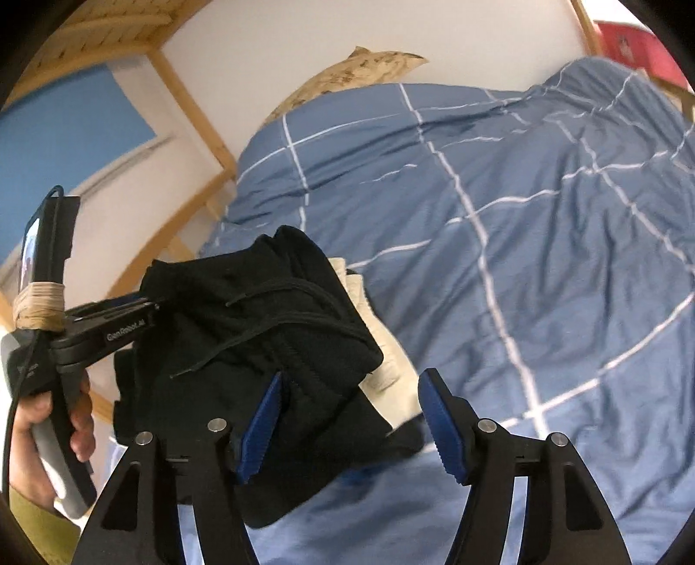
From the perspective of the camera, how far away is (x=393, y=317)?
1.011 ft

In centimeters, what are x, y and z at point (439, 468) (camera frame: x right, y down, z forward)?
(7.0, 13.3, 17.3)

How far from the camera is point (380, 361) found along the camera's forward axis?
0.127 m

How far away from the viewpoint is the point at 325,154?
2.011 ft

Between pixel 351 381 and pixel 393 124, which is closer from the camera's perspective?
pixel 351 381

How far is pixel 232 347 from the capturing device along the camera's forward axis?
144 mm

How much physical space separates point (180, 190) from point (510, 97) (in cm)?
128.8

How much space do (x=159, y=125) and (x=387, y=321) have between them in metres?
1.251

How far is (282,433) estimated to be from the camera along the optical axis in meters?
0.114

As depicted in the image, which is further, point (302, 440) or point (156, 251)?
point (156, 251)

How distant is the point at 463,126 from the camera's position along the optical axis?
22.80 inches

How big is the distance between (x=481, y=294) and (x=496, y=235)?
0.094 metres

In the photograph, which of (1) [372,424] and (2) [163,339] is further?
(2) [163,339]

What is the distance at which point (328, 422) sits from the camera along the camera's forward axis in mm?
122

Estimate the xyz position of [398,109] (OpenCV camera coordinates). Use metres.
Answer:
(0.127, -0.504, 0.575)

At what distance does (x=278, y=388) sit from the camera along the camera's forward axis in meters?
0.105

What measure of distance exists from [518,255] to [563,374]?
164 millimetres

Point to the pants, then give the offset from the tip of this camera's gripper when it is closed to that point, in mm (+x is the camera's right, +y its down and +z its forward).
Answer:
(261, 330), offset (-49, -19, 10)
